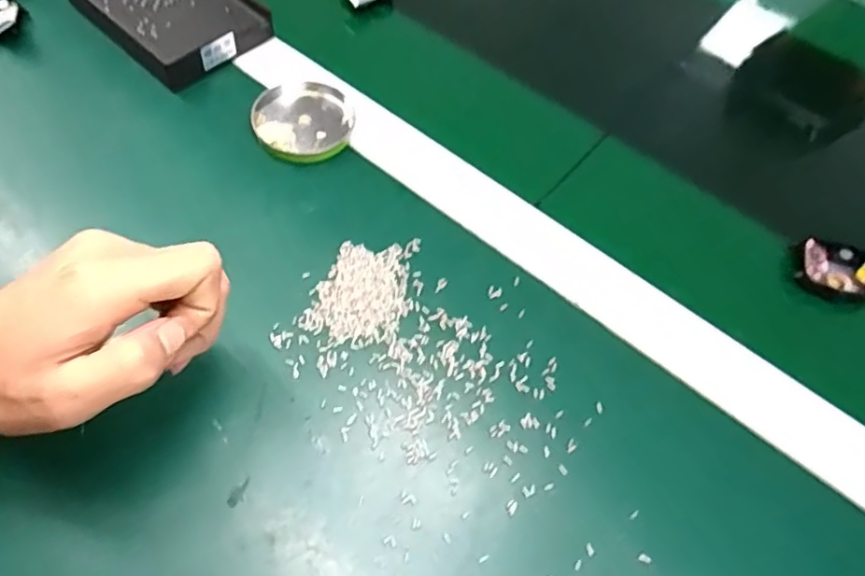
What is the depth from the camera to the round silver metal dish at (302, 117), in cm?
40.5
